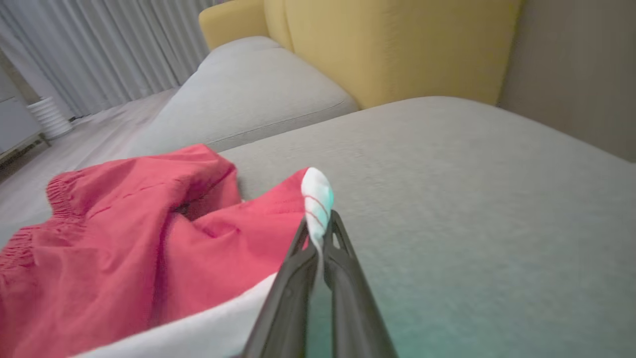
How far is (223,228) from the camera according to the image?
13.7 centimetres

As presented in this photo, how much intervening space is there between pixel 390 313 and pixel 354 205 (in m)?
0.09

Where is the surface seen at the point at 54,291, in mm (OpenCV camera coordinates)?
(-157, 55, 137)

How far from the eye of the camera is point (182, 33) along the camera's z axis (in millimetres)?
2767

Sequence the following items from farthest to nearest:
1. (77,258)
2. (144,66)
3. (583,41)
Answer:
(144,66), (583,41), (77,258)

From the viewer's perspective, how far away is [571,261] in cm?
14.0

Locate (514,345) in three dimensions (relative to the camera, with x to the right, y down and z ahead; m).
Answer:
(0.096, 0.071, 0.115)

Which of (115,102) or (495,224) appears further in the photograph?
(115,102)

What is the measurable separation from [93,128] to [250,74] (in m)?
2.54

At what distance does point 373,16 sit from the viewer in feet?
1.42

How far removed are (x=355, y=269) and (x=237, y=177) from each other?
0.730 feet

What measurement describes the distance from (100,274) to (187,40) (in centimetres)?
356.8

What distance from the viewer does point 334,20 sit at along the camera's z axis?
59.7cm

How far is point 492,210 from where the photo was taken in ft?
0.58

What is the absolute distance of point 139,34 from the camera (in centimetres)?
265.6

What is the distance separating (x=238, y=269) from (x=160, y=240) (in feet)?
0.20

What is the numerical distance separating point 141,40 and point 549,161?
377.1 cm

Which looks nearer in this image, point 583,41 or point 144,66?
point 583,41

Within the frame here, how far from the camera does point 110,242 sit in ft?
0.50

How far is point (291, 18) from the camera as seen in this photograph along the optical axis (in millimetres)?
1141

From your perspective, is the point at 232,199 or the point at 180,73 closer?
the point at 232,199

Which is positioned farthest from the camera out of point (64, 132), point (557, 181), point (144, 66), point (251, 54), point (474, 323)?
point (144, 66)

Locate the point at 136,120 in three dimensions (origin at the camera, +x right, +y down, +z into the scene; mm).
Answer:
(-1650, -715, 2173)
